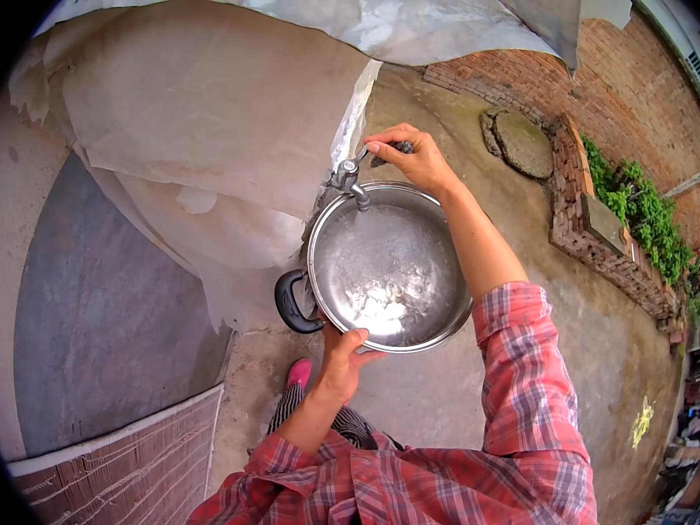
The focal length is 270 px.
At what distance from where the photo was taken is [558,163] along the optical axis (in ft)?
5.989

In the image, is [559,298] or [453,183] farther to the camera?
[559,298]

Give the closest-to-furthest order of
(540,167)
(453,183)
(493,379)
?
(493,379)
(453,183)
(540,167)

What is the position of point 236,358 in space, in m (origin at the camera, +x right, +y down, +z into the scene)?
(-0.589, 0.478, 1.228)

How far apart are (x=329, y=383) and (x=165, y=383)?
1.959 ft

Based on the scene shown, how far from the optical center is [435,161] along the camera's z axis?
310mm

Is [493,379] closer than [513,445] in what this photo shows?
No

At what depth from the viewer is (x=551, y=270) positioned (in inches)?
66.53

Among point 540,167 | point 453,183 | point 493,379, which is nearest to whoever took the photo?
point 493,379

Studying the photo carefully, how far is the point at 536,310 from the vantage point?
22.0 centimetres

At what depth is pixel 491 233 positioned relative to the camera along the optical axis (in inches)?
10.86

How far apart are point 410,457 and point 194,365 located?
0.785 meters

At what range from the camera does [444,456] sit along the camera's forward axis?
235mm

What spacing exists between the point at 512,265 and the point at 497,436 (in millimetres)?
181

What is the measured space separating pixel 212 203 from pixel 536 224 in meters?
2.309

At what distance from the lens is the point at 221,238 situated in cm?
27.7

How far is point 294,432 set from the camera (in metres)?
0.299

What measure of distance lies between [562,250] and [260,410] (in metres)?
2.521

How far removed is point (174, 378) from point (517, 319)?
860mm

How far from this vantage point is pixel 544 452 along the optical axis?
0.133 m

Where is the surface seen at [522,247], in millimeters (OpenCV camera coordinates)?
(1281, -127, 1721)

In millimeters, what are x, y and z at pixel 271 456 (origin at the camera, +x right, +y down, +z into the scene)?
(-111, 254, 279)

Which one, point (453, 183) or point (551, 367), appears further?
point (453, 183)
